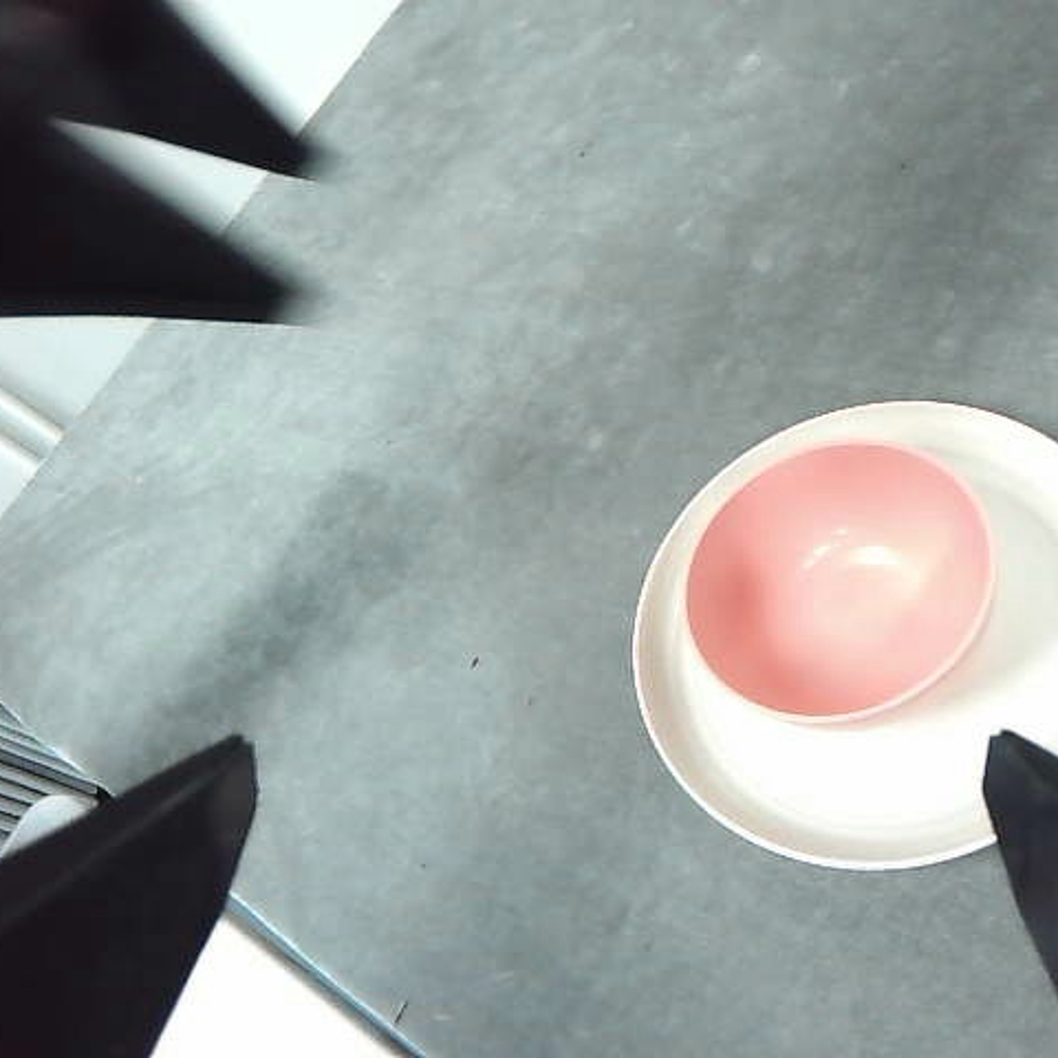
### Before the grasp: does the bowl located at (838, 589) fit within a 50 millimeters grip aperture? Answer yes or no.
No

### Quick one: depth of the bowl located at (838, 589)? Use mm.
Approximately 429 millimeters.

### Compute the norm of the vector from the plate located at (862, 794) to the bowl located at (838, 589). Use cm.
approx 9.0 centimeters

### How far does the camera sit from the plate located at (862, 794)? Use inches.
14.9 inches from the camera.

